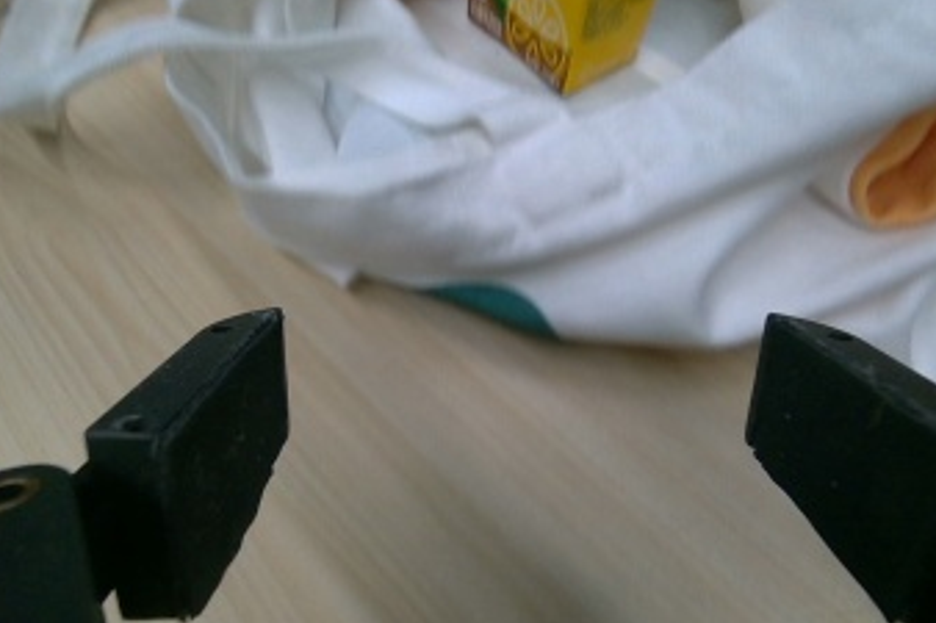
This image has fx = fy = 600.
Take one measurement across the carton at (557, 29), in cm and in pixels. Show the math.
True span ≈ 6.7 cm
Edges: (480, 29), (646, 29)
Span in the image = 646 - 480 = 166 px
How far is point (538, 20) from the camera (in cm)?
22.0
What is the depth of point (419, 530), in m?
0.15
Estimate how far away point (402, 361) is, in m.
0.18
